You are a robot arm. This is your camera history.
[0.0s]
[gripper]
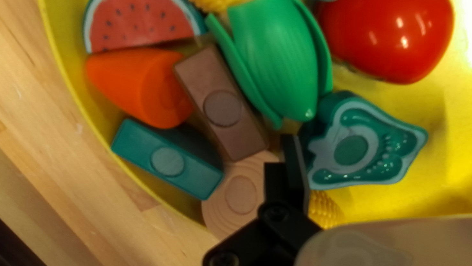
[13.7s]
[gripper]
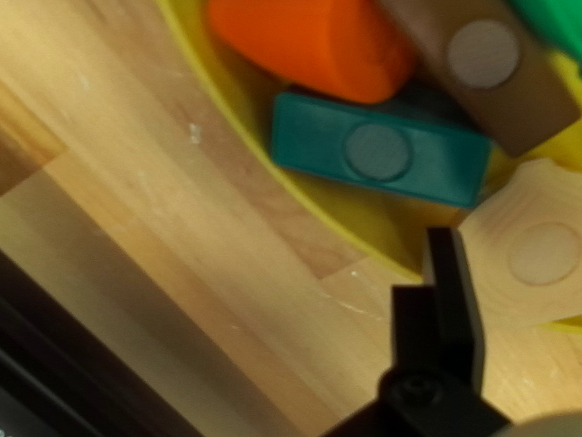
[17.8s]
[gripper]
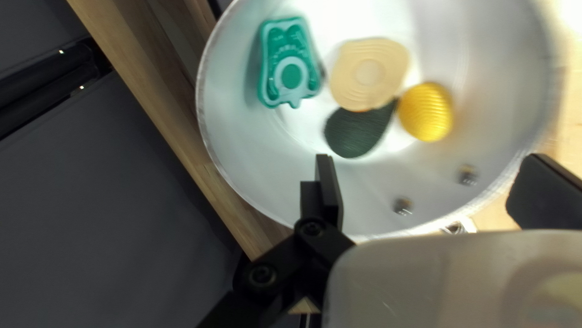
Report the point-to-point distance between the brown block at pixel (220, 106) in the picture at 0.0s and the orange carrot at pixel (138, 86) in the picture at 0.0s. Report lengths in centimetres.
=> 3.4
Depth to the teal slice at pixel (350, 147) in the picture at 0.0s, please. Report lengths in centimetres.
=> 15.7
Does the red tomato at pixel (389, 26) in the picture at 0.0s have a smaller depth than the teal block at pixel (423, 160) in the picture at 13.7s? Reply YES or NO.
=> YES
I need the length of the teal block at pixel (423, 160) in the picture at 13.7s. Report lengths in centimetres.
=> 5.1
